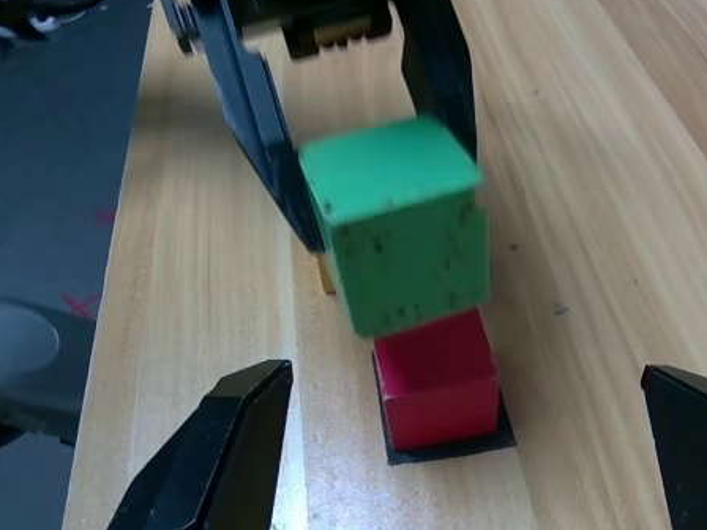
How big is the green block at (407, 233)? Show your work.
Physical size ≈ 5.7 cm
Edges: (379, 128), (431, 320)
Apparent size = √((431 − 379)² + (320 − 128)²) = 199 px
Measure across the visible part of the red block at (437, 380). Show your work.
Physical size ≈ 3.9 cm
Edges: (381, 393), (494, 368)
Apparent size = √((494 − 381)² + (393 − 368)²) = 116 px
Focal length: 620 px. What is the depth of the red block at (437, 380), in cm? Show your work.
Distance from the camera = focal length × physical size / apparent size = 620 × 3.9 / 116 = 20.8 cm
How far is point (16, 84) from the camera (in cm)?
186.9
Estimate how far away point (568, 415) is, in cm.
24.2
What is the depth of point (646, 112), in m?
0.349
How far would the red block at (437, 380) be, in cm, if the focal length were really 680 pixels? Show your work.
Distance from the camera = focal length × physical size / apparent size = 680 × 3.9 / 116 = 22.9 cm
